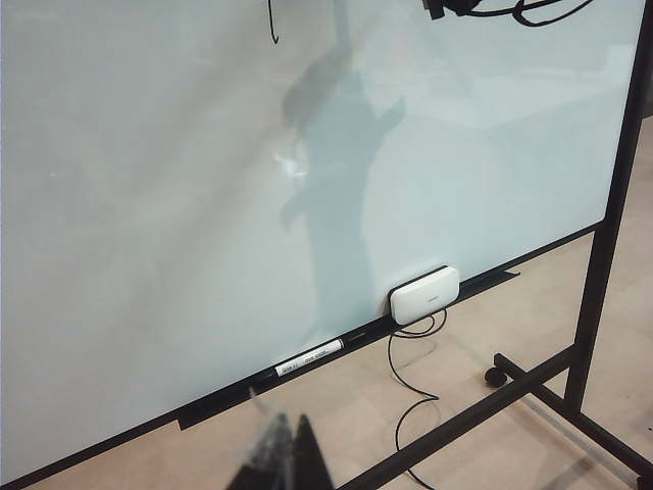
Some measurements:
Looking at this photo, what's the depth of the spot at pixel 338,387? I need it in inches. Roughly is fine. Close to 60 in.
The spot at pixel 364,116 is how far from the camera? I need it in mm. Estimated at 585 mm.
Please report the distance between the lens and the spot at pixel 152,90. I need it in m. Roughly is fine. Its depth is about 0.46 m.
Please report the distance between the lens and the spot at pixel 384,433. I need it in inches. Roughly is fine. The camera is 53 in from the spot at pixel 384,433.
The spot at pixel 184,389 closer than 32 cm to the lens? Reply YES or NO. NO
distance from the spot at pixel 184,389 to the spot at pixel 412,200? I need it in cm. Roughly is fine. It comes to 41 cm.
